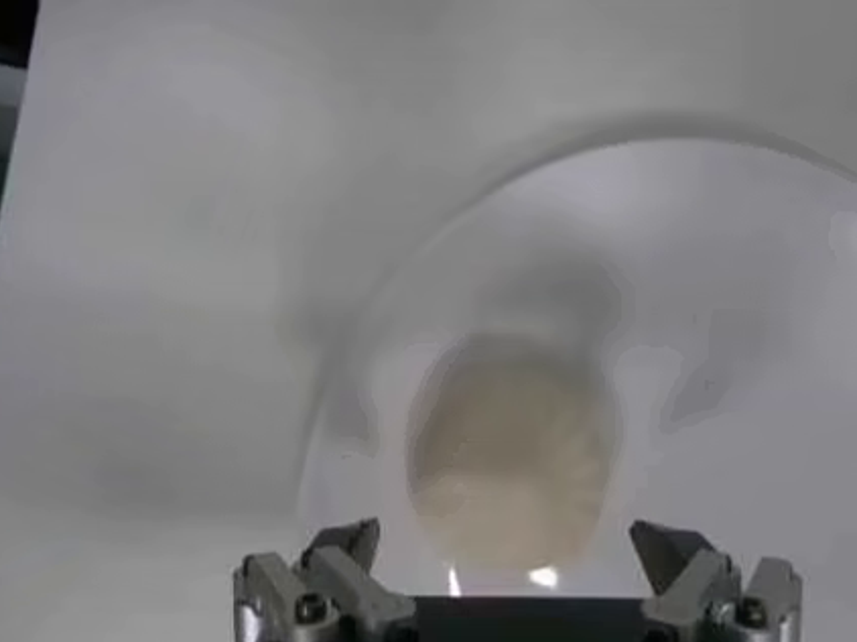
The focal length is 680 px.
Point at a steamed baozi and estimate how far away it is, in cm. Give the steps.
Pixel: (512, 456)
Endpoints: (508, 358), (508, 569)
Apparent span = 569 - 358 = 211 px
Physical span ~ 8.7 cm
Depth = focal length * physical span / apparent span = 680 * 8.7 / 211 = 28.0 cm
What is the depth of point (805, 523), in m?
0.288
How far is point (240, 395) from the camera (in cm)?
28.1
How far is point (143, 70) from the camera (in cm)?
28.4
